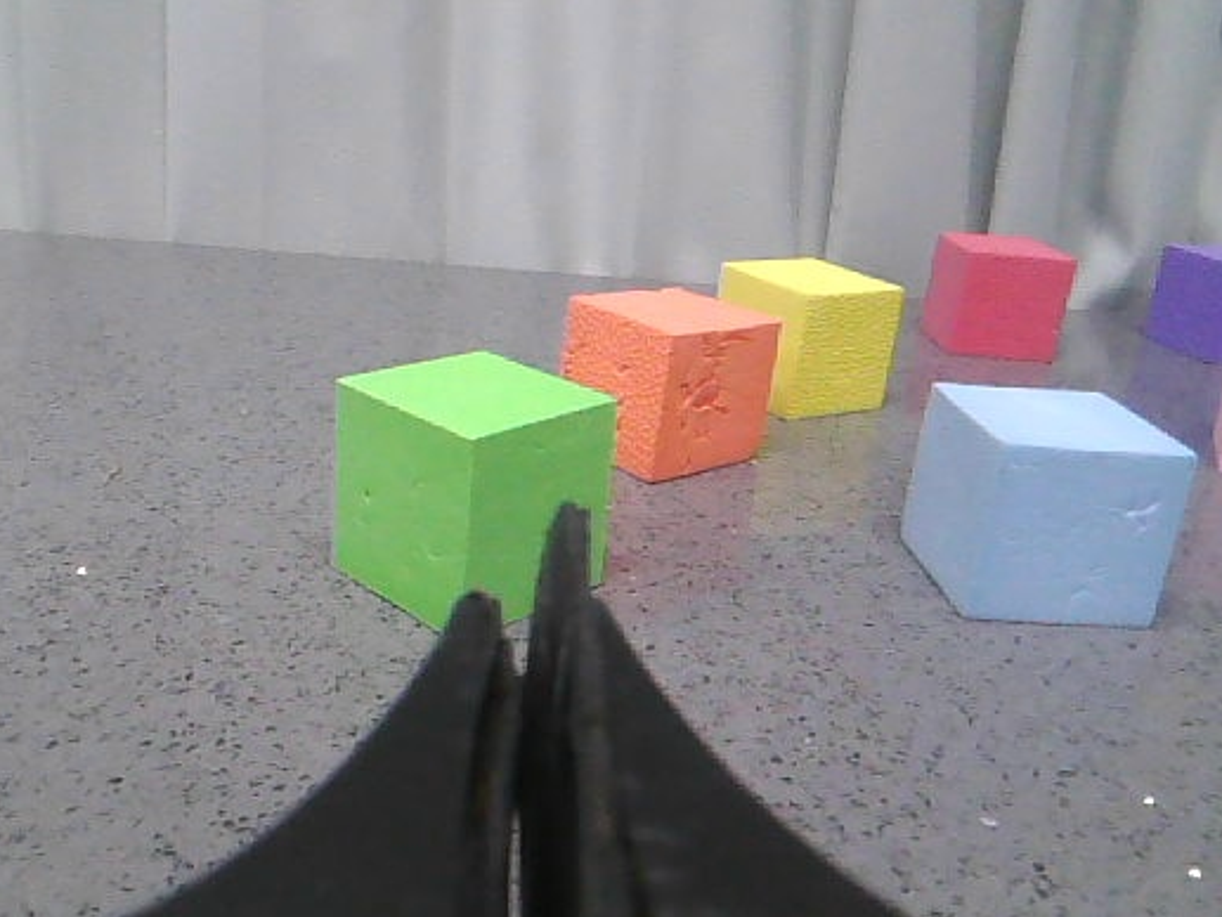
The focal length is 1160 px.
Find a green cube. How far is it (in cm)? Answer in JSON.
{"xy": [464, 450], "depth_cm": 30.4}
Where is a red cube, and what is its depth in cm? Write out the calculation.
Pixel: (996, 301)
Edges: (987, 354), (1009, 236)
Size in the image = √((1009 − 987)² + (354 − 236)²) = 120 px
True size ≈ 6.8 cm
Depth = focal length × true size ÷ size in the image = 1160 × 6.8 ÷ 120 = 65.7 cm
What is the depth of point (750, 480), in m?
0.453
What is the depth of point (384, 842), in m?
0.073
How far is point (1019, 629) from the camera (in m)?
0.356
